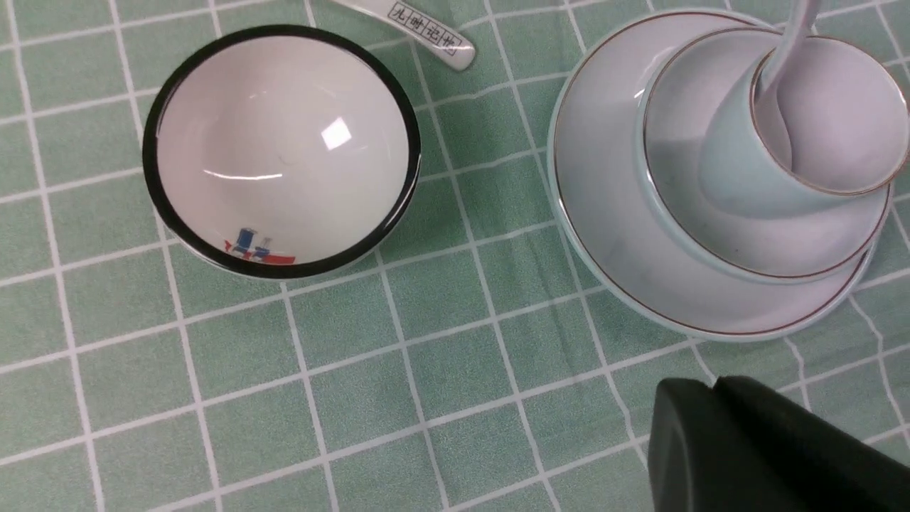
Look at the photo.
Is the breadth of the black-rimmed white bowl smaller than 70 mm? Return a boolean. False
